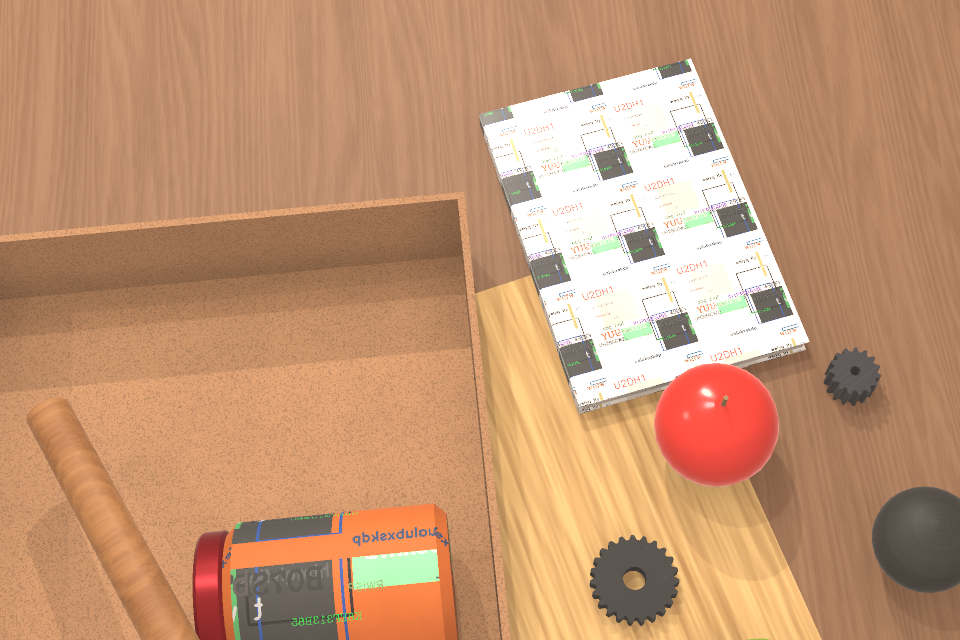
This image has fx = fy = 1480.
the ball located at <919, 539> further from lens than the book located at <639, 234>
no
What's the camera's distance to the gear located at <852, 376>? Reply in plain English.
The depth is 85.0 cm.
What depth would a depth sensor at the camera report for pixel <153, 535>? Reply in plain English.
Estimated at 83.5 cm.
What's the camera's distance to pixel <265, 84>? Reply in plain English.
Its depth is about 96.0 cm.
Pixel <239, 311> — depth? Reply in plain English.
It's about 89.1 cm away.
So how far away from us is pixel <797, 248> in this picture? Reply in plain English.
90.4 cm, roughly.
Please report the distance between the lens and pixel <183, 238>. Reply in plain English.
Roughly 84.8 cm from the viewpoint.
